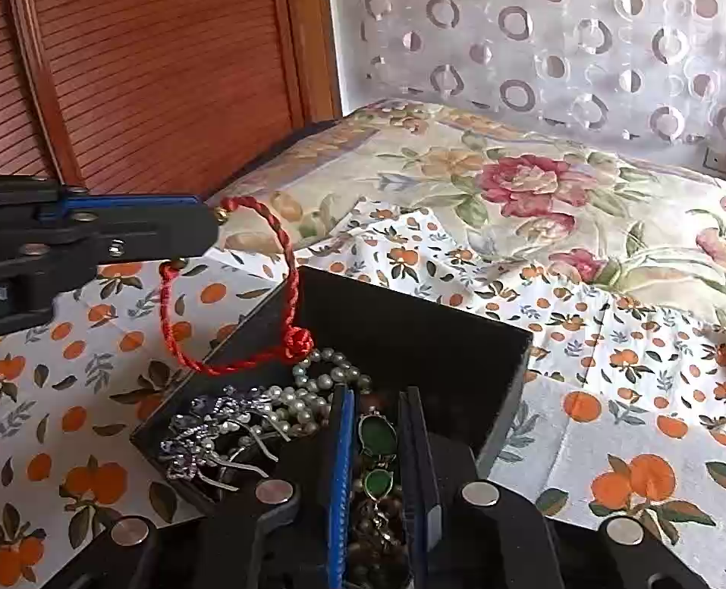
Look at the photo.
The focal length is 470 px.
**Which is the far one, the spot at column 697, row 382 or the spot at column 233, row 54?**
Farther: the spot at column 233, row 54

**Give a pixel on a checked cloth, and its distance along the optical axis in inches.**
I can't spot any checked cloth.

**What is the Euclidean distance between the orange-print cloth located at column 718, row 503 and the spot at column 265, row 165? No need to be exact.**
My estimate is 41 inches.

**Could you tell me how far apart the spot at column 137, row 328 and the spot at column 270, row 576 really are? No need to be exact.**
approx 11 inches

